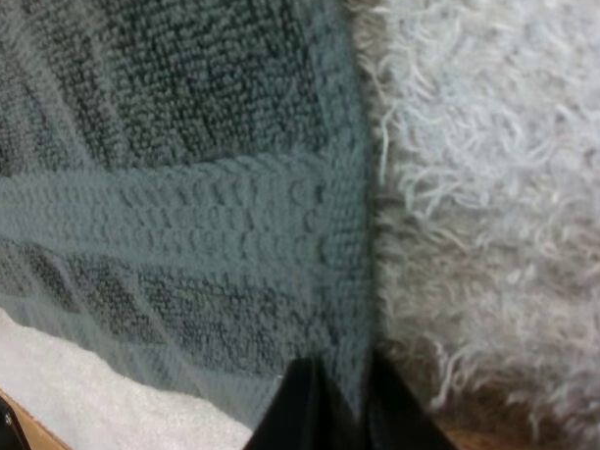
| depth at the spot at x=89, y=104 (metres) | 0.153 |
| depth at the towel at x=187, y=214 (metres) | 0.144 |
| depth at the spot at x=359, y=84 (metres) | 0.098 |
| depth at the spot at x=597, y=71 (metres) | 0.065 |
| depth at the spot at x=182, y=291 (metres) | 0.160 |
| depth at the spot at x=275, y=74 (metres) | 0.108 |
